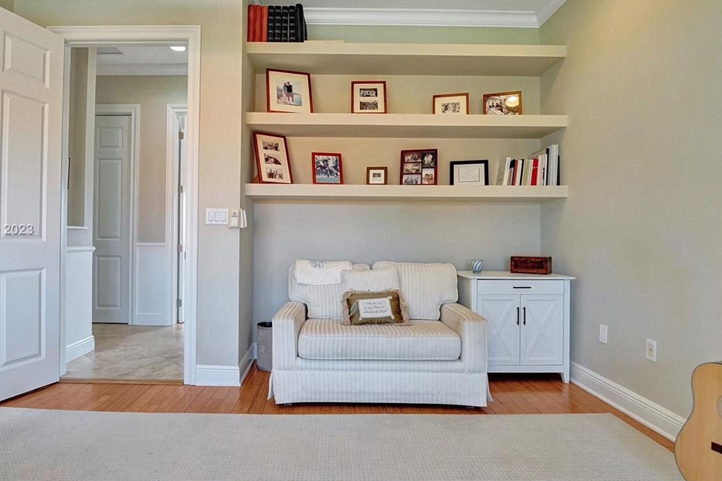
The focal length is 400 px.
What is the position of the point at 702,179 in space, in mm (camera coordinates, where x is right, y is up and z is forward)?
(1564, 286, 1963)

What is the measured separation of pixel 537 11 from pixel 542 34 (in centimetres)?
18

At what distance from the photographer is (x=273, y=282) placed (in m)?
3.25

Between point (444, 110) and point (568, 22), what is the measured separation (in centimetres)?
101

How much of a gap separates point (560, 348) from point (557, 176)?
123cm

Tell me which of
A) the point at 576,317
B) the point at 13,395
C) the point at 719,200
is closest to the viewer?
the point at 719,200

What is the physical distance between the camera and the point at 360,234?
329 cm

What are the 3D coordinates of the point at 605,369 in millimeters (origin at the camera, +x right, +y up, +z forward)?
(1495, -793, 2620)

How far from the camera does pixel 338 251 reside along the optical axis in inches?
129

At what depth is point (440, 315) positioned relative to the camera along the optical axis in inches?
113

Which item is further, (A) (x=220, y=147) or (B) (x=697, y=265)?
(A) (x=220, y=147)

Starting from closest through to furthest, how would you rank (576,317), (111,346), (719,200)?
1. (719,200)
2. (576,317)
3. (111,346)

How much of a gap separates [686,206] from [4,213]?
3.61 metres

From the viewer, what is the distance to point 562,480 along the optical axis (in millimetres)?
1718

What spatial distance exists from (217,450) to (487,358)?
1764 mm

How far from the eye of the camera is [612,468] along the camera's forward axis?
5.99 feet

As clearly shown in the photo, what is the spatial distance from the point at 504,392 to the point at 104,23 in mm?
3582

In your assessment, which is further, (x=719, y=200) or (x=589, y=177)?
(x=589, y=177)

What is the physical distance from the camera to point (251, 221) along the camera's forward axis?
3.07 m

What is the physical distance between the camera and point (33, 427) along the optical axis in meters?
1.96

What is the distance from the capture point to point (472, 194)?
9.85 feet

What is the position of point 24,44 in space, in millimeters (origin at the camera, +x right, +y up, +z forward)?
(-2016, 1175, 2258)
